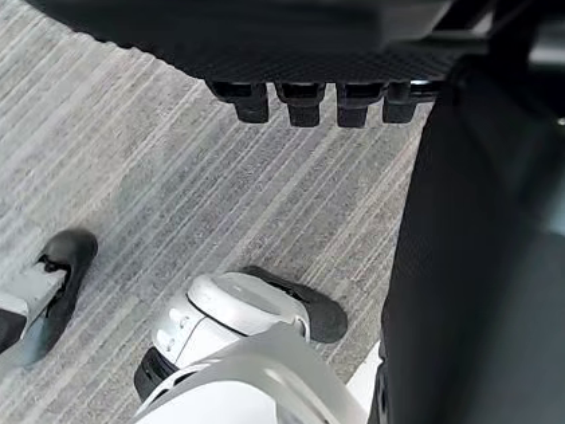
> Find the depth of pixel (43, 301).
a: 20.7 inches b: 12.1 inches
a
> I want the one farther from the camera, pixel (238, 19) or pixel (310, 243).
a: pixel (310, 243) b: pixel (238, 19)
a
> How far away does pixel (444, 222) sit from the point where this was shot?
a: 1.0 inches b: 2.3 inches c: 1.5 inches
b
> what depth is pixel (273, 267) at
a: 25.2 inches b: 43.0 inches
a
> What depth does the camera see pixel (388, 384) at?
a: 5.1 inches b: 3.1 inches c: 8.5 inches d: 14.3 inches
b
